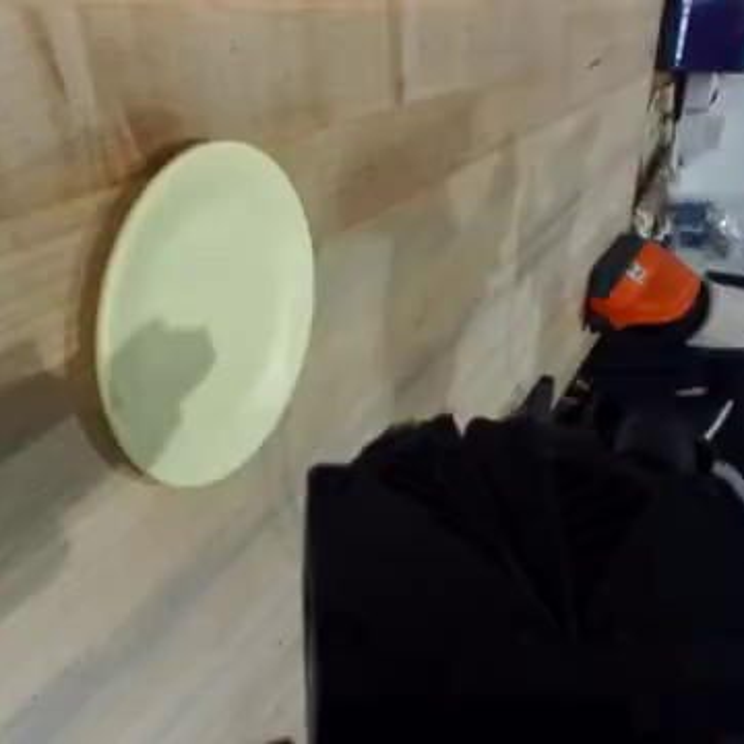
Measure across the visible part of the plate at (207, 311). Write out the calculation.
Physical size ≈ 11.5 cm
Edges: (184, 486), (225, 141)
Size in pixels = √((225 - 184)² + (486 - 141)²) = 347 px
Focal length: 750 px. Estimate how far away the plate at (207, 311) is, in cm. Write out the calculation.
Distance = focal length · physical size / size in pixels = 750 · 11.5 / 347 = 24.9 cm
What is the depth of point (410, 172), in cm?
37.9
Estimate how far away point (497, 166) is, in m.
0.495
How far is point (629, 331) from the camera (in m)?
0.887
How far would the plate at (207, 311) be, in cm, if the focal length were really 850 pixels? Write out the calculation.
Distance = focal length · physical size / size in pixels = 850 · 11.5 / 347 = 28.2 cm
